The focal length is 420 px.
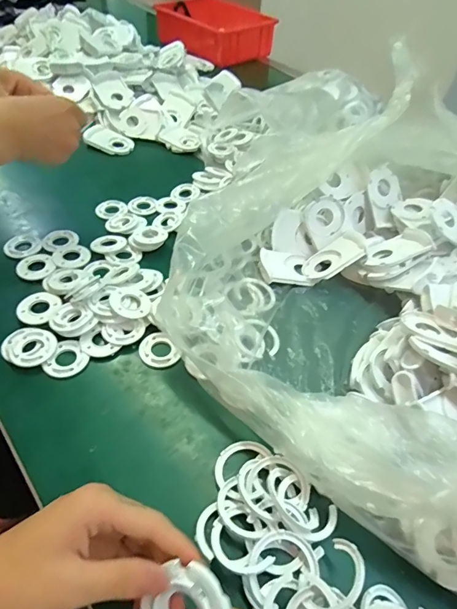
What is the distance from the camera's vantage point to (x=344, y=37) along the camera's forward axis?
1.562 meters

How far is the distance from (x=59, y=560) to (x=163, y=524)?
0.060 m

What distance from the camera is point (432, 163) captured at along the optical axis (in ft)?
1.760

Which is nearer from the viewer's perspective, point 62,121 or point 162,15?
point 62,121

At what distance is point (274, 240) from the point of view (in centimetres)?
55.1

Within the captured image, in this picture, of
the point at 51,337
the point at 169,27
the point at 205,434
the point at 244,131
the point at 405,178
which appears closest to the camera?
the point at 205,434

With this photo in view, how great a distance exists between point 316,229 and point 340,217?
0.034 m

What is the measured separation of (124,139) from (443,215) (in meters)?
0.554

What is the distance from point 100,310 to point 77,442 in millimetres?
138

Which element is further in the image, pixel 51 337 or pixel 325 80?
pixel 325 80

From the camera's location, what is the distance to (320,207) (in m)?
0.544

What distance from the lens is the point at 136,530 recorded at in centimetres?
25.0

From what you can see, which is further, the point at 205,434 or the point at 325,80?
the point at 325,80

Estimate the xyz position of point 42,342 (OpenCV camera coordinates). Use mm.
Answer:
(-191, 39, 426)

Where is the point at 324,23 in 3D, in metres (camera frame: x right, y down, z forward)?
(0.359, -1.055, 1.559)

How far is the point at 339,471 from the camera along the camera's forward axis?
308mm

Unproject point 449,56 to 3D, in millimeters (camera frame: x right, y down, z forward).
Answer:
(768, -862, 1441)

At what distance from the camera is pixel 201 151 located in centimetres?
72.2

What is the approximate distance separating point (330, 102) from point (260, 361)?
0.506 metres

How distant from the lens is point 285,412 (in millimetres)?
351

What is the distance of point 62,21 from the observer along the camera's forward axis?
0.866 meters

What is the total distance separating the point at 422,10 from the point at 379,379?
5.153ft

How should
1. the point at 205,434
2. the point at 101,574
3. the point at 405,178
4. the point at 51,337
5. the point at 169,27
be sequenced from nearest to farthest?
1. the point at 101,574
2. the point at 205,434
3. the point at 51,337
4. the point at 405,178
5. the point at 169,27
